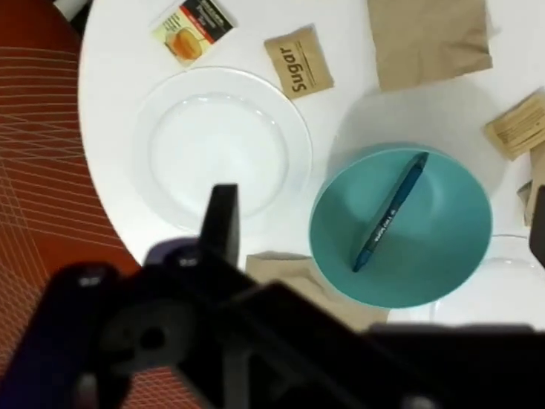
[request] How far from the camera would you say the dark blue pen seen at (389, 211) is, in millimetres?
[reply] Depth: 536 mm.
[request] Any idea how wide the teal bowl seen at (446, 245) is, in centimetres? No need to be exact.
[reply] Close to 17 cm.
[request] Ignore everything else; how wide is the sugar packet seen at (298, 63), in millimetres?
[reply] I'd estimate 46 mm.
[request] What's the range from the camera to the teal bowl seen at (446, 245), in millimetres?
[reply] It's 543 mm away.
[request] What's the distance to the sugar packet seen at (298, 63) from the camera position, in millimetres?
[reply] Looks like 511 mm.
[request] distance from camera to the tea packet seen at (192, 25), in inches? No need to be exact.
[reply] Its depth is about 20 in.
